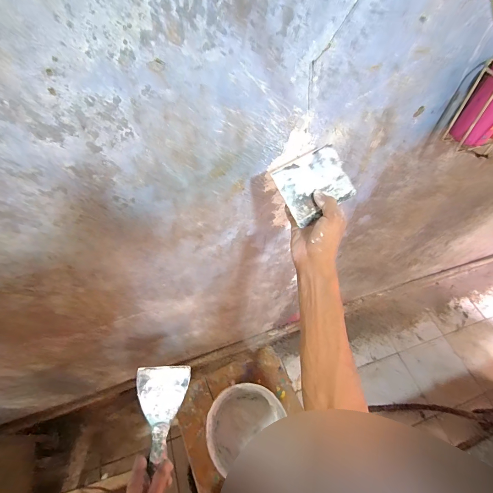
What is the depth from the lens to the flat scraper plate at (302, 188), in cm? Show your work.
Opposite edges: (280, 195), (342, 163)
Physical span across the view: about 10.4 cm
Apparent span = sqrt((342 - 280)^2 + (195 - 163)^2) = 70 px
Focal length: about 280 px
Depth = focal length * physical span / apparent span = 280 * 10.4 / 70 = 41.6 cm
